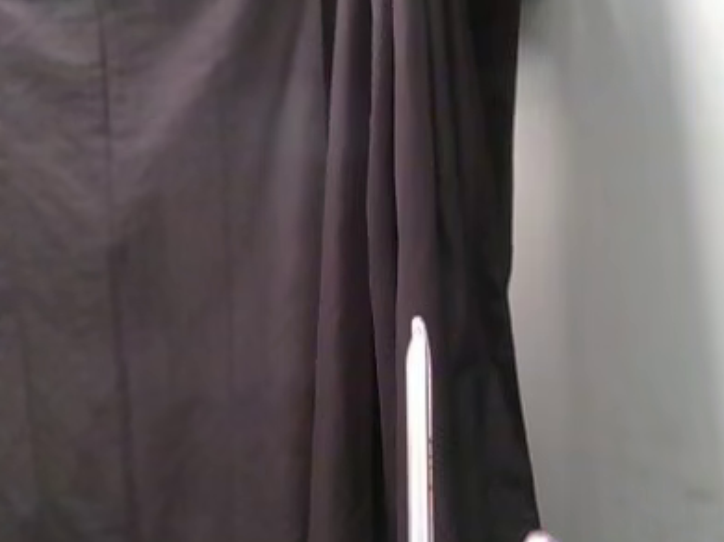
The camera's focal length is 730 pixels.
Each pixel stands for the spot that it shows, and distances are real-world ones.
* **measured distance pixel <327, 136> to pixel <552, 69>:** 16.0 inches
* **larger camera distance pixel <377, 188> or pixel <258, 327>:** Pixel <258, 327>
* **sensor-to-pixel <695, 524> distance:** 35.4 inches
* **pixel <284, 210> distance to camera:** 47.1 inches
